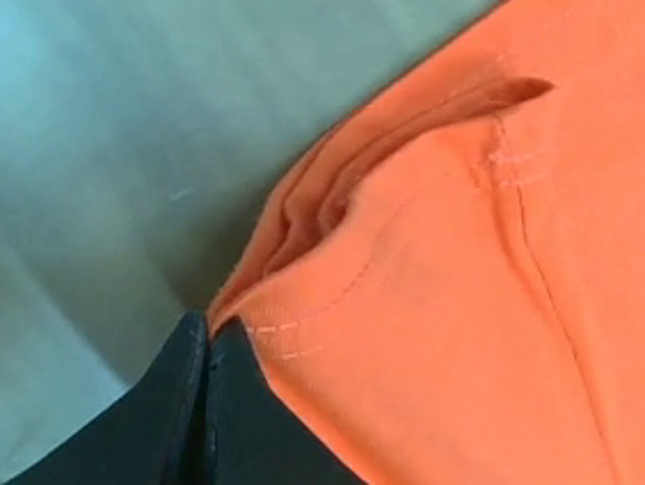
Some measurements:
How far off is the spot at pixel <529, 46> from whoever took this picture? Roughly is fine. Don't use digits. Two hundred thirty-five millimetres.
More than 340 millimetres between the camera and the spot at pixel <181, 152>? No.
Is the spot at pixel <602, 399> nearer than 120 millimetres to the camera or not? No.
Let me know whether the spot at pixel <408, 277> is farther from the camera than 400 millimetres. No.
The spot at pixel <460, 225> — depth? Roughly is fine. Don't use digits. Two hundred thirty millimetres.
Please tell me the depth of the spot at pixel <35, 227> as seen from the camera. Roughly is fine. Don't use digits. One hundred eighty-six millimetres.
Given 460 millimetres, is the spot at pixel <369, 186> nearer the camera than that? Yes.
